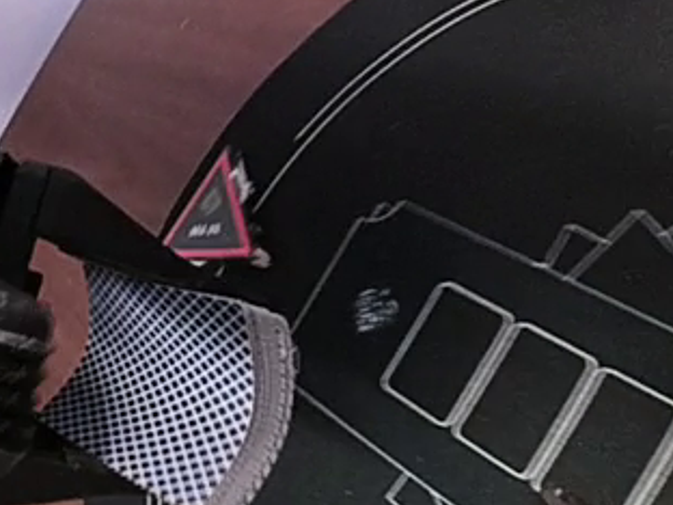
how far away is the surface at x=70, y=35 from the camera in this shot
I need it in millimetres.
510 mm

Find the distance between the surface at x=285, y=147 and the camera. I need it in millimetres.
343 mm

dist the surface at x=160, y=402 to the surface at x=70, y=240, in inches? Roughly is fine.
2 in

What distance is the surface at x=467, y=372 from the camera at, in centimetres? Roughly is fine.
26 cm

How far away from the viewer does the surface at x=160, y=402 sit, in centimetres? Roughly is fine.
20 cm

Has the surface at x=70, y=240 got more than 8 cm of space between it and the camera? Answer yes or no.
Yes

